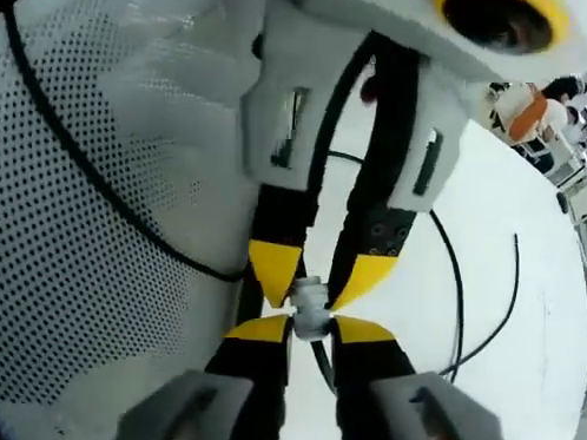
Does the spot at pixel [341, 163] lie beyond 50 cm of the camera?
No
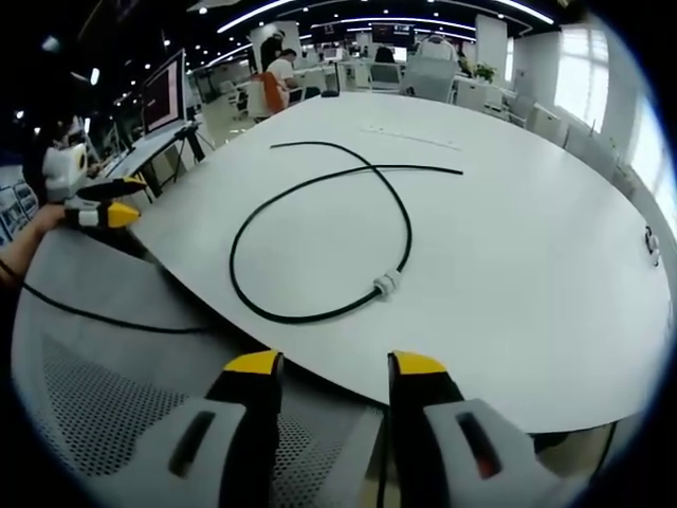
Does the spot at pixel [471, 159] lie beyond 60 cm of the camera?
No
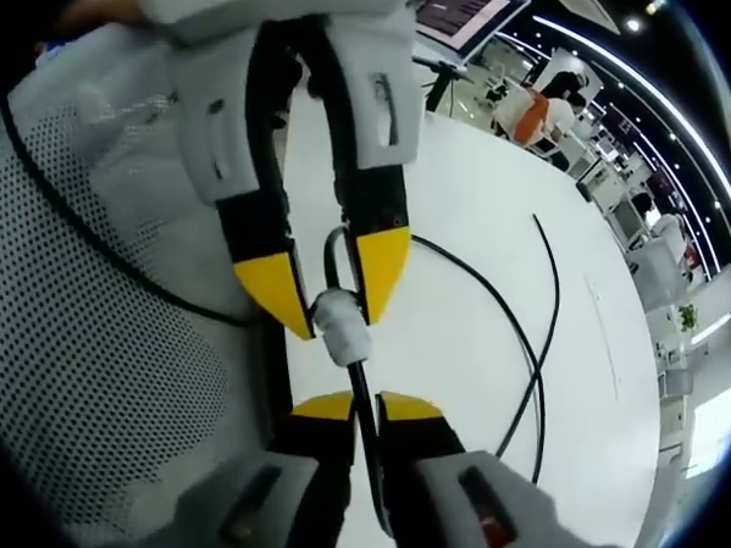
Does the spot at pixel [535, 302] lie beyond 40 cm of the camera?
No
